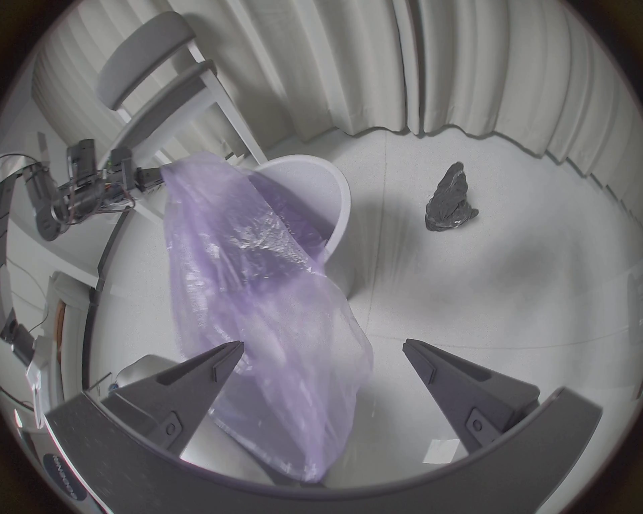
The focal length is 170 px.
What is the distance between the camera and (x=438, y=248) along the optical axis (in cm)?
34.3

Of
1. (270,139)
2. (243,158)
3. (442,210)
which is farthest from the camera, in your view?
(243,158)

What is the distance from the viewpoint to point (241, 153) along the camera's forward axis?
756mm

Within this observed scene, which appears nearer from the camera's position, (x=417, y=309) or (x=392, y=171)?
(x=417, y=309)

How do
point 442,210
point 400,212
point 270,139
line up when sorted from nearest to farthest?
1. point 442,210
2. point 400,212
3. point 270,139

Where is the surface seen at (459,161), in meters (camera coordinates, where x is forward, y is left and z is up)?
(0.411, -0.436, 0.305)

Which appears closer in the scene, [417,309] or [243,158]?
[417,309]

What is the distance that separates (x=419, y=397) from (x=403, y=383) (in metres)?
0.041

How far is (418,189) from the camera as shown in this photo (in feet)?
1.371

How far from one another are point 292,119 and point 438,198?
64.1 cm

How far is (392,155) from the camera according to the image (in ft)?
1.633

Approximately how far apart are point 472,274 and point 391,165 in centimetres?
38.5

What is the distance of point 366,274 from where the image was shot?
14.80 inches

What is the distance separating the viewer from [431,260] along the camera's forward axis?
340mm

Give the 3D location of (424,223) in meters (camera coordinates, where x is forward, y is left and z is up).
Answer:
(0.377, -0.250, 0.083)

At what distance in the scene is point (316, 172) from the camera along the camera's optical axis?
0.733 ft

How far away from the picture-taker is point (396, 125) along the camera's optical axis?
497 millimetres

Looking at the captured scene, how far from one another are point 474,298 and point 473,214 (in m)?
0.172

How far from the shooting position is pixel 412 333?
0.970 ft

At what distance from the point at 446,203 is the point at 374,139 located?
0.479 meters

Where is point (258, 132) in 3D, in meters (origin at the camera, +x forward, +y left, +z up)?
(0.652, 0.283, 0.566)

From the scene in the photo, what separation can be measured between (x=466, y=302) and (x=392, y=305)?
15.6 cm

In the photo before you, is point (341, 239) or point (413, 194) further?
point (413, 194)
